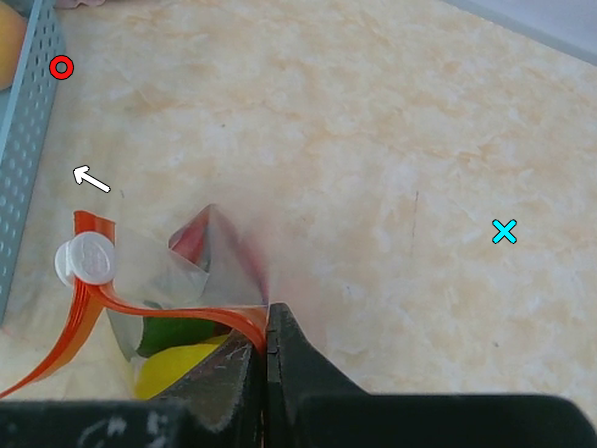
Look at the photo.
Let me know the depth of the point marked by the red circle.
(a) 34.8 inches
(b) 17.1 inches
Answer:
b
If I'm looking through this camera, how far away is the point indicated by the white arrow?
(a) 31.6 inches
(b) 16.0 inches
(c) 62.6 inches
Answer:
b
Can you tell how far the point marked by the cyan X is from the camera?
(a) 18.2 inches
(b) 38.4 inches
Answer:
a
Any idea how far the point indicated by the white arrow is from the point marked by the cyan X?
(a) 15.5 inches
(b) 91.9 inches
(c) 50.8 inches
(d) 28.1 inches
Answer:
a
